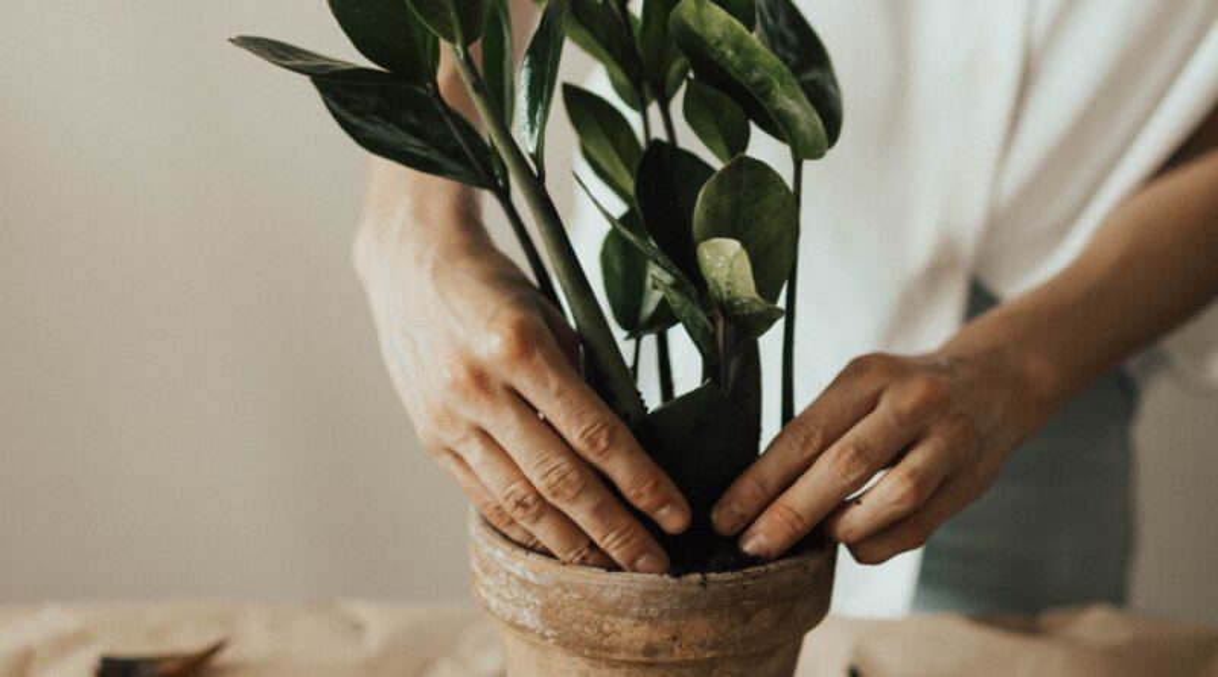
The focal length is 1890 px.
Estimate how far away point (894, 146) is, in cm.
106.3
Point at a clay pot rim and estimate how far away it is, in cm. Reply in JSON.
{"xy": [637, 577], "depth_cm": 69.1}
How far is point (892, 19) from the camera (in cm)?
103.4
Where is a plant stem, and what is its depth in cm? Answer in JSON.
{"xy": [559, 256], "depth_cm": 70.8}
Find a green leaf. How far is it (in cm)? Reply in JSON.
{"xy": [385, 113], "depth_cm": 71.5}
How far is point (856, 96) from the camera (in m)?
1.061
